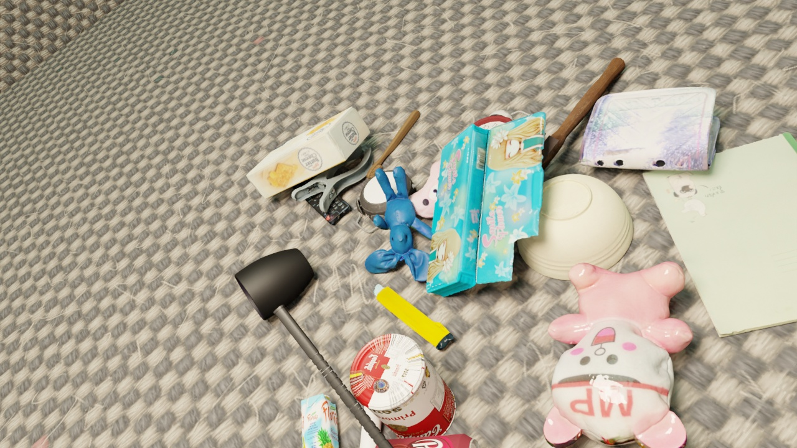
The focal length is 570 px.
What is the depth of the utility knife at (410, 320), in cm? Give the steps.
Edges: (374, 286), (450, 344)
True span across the line of sight ~ 13.0 cm
Span in pixels = sqrt((450 - 374)**2 + (344 - 286)**2) = 96 px
Depth = focal length * true span / span in pixels = 570 * 13.0 / 96 = 77.2 cm
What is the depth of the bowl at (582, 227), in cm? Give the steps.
Edges: (517, 241), (631, 241)
True span across the line of sight ~ 14.8 cm
Span in pixels = 631 - 517 = 114 px
Depth = focal length * true span / span in pixels = 570 * 14.8 / 114 = 74.0 cm
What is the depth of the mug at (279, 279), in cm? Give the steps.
Edges: (247, 297), (307, 259)
True span across the line of sight ~ 11.0 cm
Span in pixels = sqrt((307 - 247)**2 + (297 - 259)**2) = 71 px
Depth = focal length * true span / span in pixels = 570 * 11.0 / 71 = 88.3 cm
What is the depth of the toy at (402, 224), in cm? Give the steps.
Edges: (398, 166), (386, 273)
True span across the line of sight ~ 15.7 cm
Span in pixels = sqrt((398 - 386)**2 + (273 - 166)**2) = 108 px
Depth = focal length * true span / span in pixels = 570 * 15.7 / 108 = 82.9 cm
